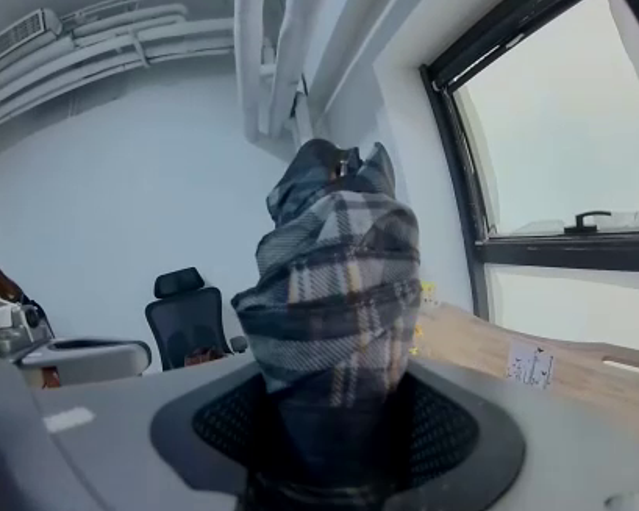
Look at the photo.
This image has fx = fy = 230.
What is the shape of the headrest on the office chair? Roughly rectangular
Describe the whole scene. This is an indoor room with pale walls and white pipes running along the ceiling. A rolled-up plaid bundle that looks like a folded umbrella is in the middle, with a dark office chair behind it. On the right there is a dark-framed window above a light wooden surface.
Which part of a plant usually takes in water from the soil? The roots
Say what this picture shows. A folded plaid umbrella stands upright close to the camera in a room with an office chair and a window.
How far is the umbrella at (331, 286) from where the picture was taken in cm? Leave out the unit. 7.0
